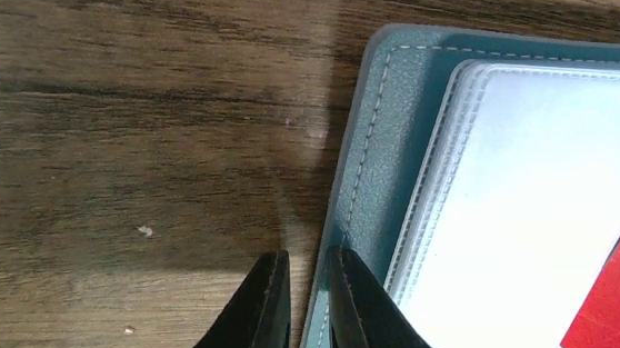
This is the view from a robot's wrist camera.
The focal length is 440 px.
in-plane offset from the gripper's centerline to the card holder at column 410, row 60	right: 0.018m; up: 0.048m
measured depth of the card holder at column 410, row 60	0.077m
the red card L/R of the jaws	right
